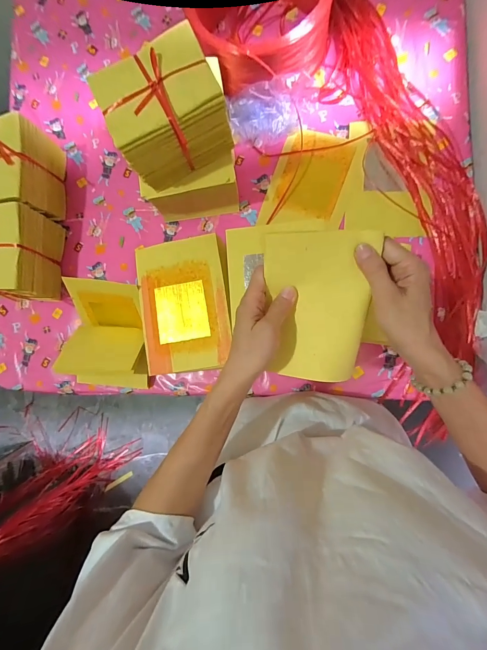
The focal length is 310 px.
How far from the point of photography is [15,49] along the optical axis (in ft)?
2.360

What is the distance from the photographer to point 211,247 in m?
0.556

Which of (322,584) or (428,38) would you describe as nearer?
(322,584)

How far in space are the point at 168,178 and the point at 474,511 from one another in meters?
0.568

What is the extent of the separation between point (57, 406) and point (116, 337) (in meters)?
0.990

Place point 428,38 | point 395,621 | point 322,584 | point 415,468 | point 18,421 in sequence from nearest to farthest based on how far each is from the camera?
point 395,621 → point 322,584 → point 415,468 → point 428,38 → point 18,421

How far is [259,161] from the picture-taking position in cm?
64.6

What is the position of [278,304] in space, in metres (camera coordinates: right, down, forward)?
(0.037, -0.022, 0.331)

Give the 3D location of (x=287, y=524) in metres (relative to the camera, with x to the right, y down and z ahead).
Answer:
(0.032, 0.146, 0.229)

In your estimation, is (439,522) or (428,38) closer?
(439,522)

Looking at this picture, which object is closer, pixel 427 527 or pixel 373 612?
pixel 373 612

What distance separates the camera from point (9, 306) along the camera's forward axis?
2.232ft

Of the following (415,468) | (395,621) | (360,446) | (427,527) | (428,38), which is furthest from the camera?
(428,38)

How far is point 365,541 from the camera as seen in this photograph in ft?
0.672

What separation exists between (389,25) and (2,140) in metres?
0.776

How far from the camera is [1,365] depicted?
2.205 ft

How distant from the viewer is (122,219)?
2.210ft

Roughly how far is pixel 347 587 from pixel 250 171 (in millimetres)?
662

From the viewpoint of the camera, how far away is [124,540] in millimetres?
294

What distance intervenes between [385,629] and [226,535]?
0.111m

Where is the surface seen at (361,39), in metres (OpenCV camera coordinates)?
(0.234, -0.567, 0.623)

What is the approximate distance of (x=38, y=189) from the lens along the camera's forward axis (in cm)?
61.2

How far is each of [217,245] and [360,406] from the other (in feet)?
1.168
